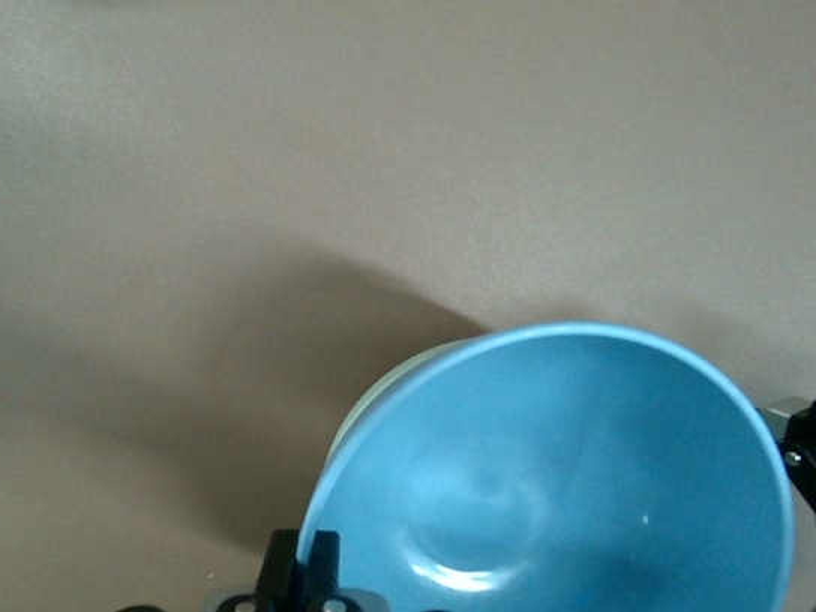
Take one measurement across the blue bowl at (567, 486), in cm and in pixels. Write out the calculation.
Actual size: about 12.2 cm
Edge pixels: (354, 413), (787, 582)
Apparent size = sqrt((787 - 354)^2 + (582 - 413)^2) = 465 px
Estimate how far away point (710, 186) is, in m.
0.246
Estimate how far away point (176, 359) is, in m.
0.236
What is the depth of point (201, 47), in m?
0.212
